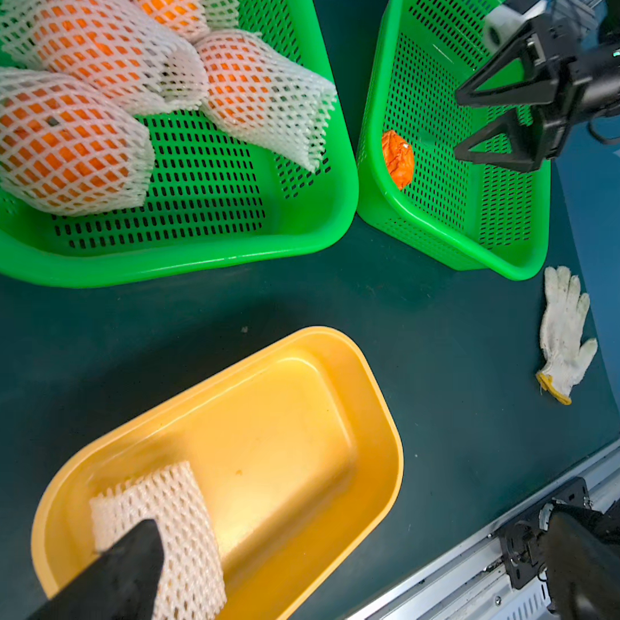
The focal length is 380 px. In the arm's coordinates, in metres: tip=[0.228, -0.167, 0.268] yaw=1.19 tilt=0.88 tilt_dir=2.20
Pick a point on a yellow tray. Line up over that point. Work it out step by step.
Yellow tray: at (283, 430)
Where the gripper would land: (181, 437)
Error right in the image ~ 0.085 m
Error up in the image ~ 0.002 m
Image right, in the arm's axes = (cos(yaw), sin(yaw)) = (cos(1.19), sin(1.19)) = (0.372, 0.928)
Image up, in the arm's axes = (-sin(yaw), cos(yaw)) = (-0.928, 0.372)
Move = error right * image right + error up * image up = 0.085 * (0.372, 0.928) + 0.002 * (-0.928, 0.372) = (0.030, 0.080) m
New position = tip + move = (0.228, -0.167) + (0.030, 0.080) = (0.258, -0.087) m
Distance to move = sqrt(0.030**2 + 0.080**2) = 0.085 m
Lined up before the move (within 0.02 m)? 0.085 >= 0.02, so no
